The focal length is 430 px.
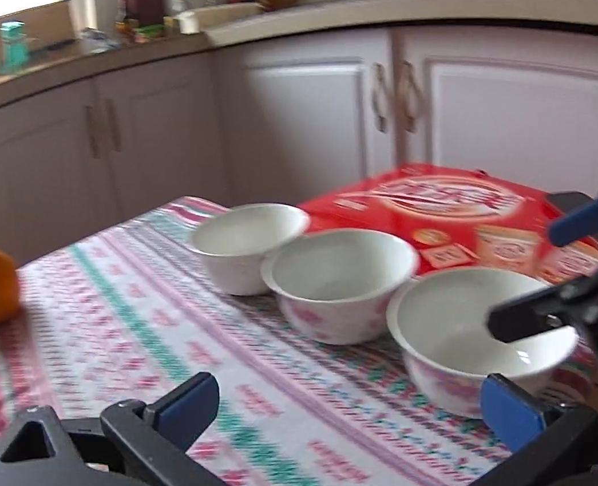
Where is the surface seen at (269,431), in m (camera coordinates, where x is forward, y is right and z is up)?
(0.234, -0.020, -0.110)

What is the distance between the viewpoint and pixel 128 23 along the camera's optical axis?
1300mm

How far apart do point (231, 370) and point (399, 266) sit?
14.4 centimetres

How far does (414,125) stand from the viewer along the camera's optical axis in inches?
31.96

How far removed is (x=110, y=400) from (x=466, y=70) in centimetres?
73.1

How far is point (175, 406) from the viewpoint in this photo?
107mm

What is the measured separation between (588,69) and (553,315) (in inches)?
23.72

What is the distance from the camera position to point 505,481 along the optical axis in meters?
0.056

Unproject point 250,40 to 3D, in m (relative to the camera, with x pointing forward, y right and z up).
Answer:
(0.987, -0.131, 0.509)

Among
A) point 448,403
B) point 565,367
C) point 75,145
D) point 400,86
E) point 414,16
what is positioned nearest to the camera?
point 448,403

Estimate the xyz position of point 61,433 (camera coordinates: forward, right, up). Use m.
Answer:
(0.076, -0.054, -0.040)

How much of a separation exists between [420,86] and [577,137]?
1.033ft

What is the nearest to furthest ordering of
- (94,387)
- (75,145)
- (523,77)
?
(94,387) → (523,77) → (75,145)

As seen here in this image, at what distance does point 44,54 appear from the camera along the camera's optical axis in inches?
45.06

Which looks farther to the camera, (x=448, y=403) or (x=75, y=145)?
(x=75, y=145)

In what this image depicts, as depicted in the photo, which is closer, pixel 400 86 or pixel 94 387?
pixel 94 387

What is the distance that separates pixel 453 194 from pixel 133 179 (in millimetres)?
881

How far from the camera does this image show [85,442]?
83 millimetres

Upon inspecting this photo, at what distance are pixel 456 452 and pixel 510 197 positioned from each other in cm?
44.3

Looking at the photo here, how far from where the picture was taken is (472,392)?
18.9 centimetres

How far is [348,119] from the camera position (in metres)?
0.911

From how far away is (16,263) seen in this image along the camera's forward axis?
926 mm

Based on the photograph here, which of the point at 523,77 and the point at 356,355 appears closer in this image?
the point at 356,355
